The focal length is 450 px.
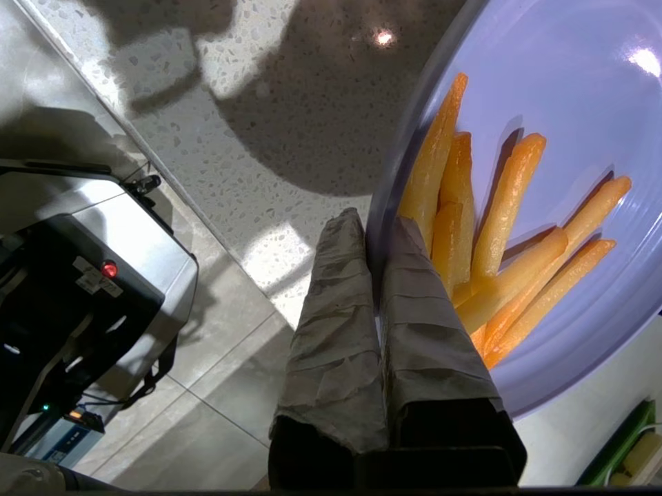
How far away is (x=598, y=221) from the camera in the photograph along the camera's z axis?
19.4 centimetres

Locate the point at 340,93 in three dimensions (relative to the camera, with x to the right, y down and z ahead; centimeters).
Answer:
(0.5, -7.8, 22.7)

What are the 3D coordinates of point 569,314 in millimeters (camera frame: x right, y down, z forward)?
(111, 31, 210)

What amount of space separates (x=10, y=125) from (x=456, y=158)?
0.912m

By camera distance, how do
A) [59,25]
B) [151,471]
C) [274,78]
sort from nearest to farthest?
1. [59,25]
2. [274,78]
3. [151,471]

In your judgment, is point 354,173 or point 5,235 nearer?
point 354,173

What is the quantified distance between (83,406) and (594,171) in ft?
3.079

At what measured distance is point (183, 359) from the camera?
3.985 feet

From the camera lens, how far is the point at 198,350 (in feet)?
4.036

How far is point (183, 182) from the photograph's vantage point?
201 mm

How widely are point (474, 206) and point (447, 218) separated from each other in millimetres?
26

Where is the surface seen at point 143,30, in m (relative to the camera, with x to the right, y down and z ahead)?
(-0.069, -0.081, 0.167)

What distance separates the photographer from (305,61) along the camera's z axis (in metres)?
0.209

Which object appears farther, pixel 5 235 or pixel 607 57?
pixel 5 235

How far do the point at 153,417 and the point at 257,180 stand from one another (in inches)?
48.43

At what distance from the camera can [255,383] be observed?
139.2 centimetres

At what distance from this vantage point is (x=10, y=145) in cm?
80.8

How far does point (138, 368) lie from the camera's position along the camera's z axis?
2.990 ft

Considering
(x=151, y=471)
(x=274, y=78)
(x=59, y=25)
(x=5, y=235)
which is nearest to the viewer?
(x=59, y=25)

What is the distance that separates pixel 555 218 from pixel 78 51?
0.196 metres

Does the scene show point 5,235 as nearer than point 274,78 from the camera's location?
No

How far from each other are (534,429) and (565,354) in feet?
1.810

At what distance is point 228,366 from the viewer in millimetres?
1309
